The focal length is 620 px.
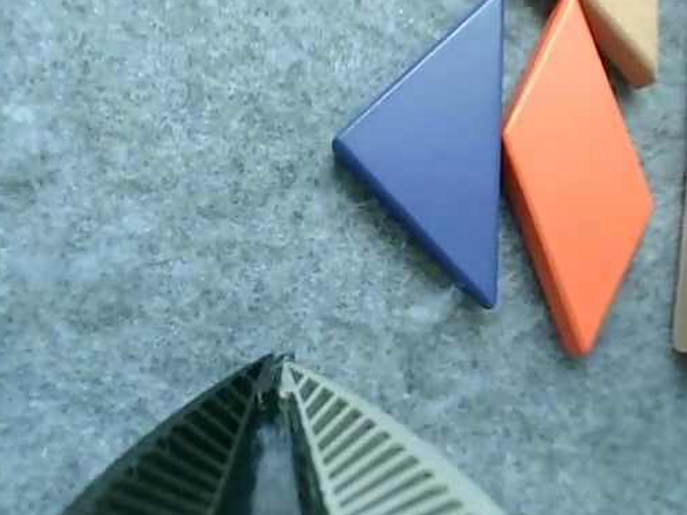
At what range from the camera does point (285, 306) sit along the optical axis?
13.1 centimetres

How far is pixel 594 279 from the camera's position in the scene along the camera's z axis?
129mm

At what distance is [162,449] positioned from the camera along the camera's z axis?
0.316 feet

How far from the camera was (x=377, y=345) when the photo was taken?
13.2cm

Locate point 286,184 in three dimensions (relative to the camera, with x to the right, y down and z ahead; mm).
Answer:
(-12, -16, 133)

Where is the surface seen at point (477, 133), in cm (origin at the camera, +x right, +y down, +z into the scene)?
(2.7, -2.5, 12.8)

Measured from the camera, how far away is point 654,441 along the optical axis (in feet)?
0.446

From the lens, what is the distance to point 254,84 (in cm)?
13.3

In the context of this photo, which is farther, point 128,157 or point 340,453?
point 128,157

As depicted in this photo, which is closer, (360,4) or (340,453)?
(340,453)

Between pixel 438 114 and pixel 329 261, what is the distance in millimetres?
37

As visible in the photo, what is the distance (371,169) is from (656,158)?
0.213 ft

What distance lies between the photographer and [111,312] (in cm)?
12.8

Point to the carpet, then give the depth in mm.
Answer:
[83, 158], 129 mm

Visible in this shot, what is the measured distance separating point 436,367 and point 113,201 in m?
0.077

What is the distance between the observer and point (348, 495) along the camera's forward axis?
0.088 meters

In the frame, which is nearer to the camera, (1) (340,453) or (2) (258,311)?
(1) (340,453)
